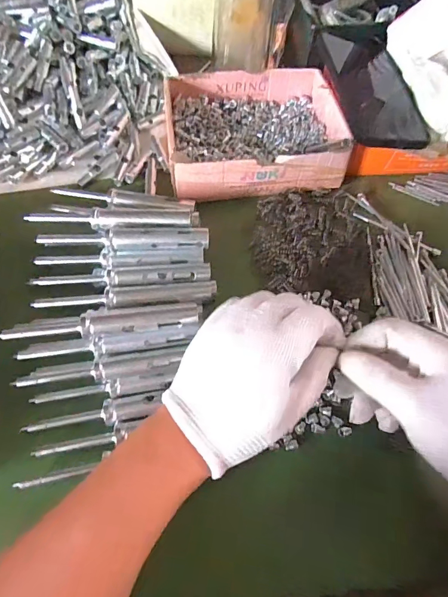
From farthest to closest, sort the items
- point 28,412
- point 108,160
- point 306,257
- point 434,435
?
point 108,160
point 306,257
point 28,412
point 434,435

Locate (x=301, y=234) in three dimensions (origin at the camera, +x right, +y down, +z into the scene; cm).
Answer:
(7.5, -6.2, 37.3)

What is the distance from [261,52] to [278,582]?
50.7cm

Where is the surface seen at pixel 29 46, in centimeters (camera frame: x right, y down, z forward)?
(-21.5, -27.9, 42.7)

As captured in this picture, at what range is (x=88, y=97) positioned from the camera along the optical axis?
1.417 feet

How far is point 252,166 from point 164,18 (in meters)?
0.263

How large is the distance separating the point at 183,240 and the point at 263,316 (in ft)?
0.416

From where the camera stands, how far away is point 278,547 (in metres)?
0.270

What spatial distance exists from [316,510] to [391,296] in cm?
19.2

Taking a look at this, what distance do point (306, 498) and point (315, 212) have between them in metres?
0.257

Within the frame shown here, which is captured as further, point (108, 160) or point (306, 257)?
point (108, 160)

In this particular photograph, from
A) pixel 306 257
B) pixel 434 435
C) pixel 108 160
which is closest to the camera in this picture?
pixel 434 435

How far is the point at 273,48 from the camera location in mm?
470

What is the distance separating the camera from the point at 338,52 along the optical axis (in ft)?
1.763

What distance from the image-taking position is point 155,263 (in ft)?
1.106

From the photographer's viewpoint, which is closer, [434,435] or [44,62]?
[434,435]

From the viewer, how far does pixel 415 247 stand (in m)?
0.371

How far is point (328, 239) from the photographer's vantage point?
1.237 ft

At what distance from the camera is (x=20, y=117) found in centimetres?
41.7

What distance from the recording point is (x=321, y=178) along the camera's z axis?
388 millimetres

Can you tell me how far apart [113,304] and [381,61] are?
385 millimetres

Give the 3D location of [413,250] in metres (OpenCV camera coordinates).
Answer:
(0.181, -0.046, 0.368)
